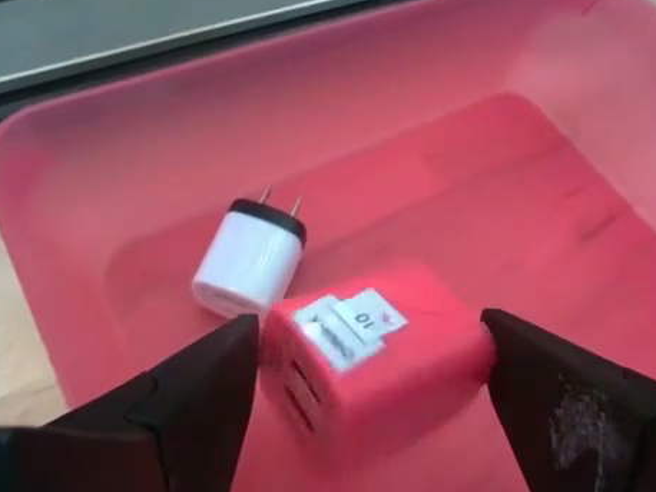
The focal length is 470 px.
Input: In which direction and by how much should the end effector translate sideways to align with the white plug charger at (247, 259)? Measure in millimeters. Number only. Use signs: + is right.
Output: -38
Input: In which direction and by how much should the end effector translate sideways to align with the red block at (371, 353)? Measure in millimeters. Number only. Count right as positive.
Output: -3
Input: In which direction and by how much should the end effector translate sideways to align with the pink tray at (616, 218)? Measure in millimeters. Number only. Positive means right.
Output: 131
